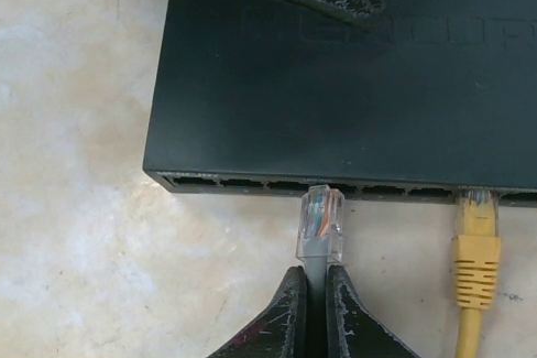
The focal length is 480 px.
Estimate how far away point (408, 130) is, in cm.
13.9
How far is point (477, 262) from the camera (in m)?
0.14
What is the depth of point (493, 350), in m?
0.15
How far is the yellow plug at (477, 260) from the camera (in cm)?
14.3
